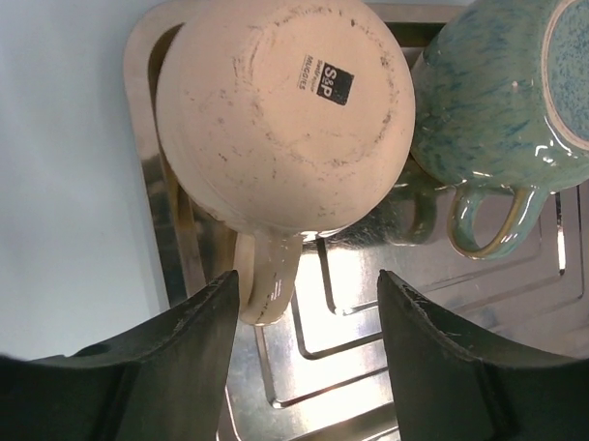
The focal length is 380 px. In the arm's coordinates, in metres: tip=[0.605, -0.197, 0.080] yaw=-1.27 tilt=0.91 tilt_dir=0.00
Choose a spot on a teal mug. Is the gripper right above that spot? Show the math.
Teal mug: at (516, 79)
Spot straight below the gripper: (269, 265)
Gap right in the picture ≈ 0.085 m
Gap up in the picture ≈ 0.082 m
Picture right, in the arm's axes = (cos(yaw), sin(yaw)) = (cos(-1.27), sin(-1.27)) = (0.296, -0.955)
Picture up, in the arm's axes = (-sin(yaw), cos(yaw)) = (0.955, 0.296)
Move = gap right * picture right + gap up * picture up = 0.085 * (0.296, -0.955) + 0.082 * (0.955, 0.296) = (0.103, -0.057) m
New position = tip + move = (0.605, -0.197) + (0.103, -0.057) = (0.708, -0.254) m
Distance to move = sqrt(0.103^2 + (-0.057)^2) = 0.118 m
Lined up (within 0.02 m)? 0.118 >= 0.02, so no
